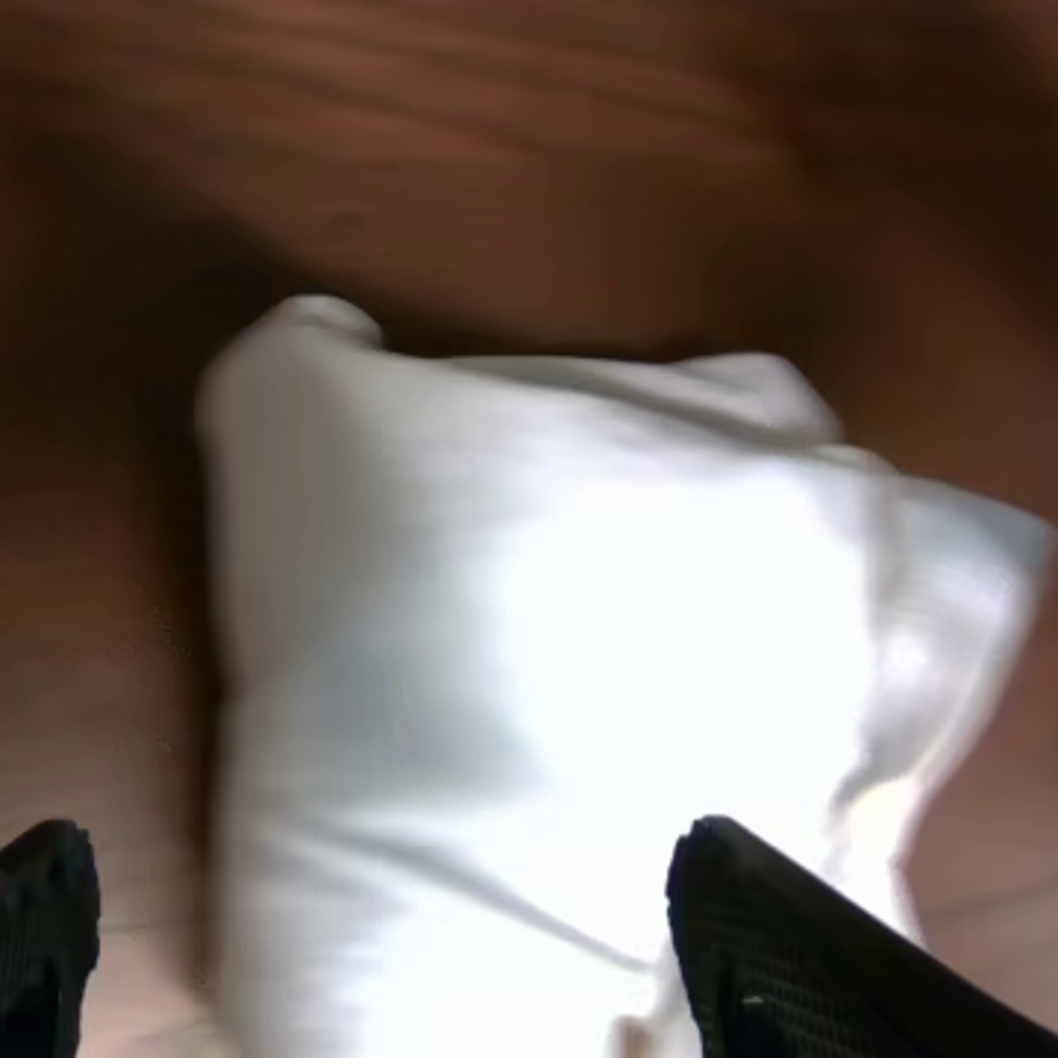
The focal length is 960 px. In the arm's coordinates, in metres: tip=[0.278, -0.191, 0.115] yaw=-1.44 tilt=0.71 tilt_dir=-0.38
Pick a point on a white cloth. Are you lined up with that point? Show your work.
White cloth: pixel (606, 615)
Where the gripper would land, going straight down: (161, 758)
Error right in the picture ≈ 0.066 m
Error up in the picture ≈ 0.030 m
Picture right, in the arm's axes = (cos(yaw), sin(yaw)) = (cos(-1.44), sin(-1.44)) = (0.130, -0.991)
Picture up, in the arm's axes = (-sin(yaw), cos(yaw)) = (0.991, 0.130)
Move = error right × picture right + error up × picture up = 0.066 × (0.130, -0.991) + 0.030 × (0.991, 0.130) = (0.038, -0.062) m
New position = tip + move = (0.278, -0.191) + (0.038, -0.062) = (0.316, -0.253) m
Distance to move = √(0.038² + (-0.062)²) = 0.073 m
Lined up (within 0.02 m)? 0.073 ≥ 0.02, so no
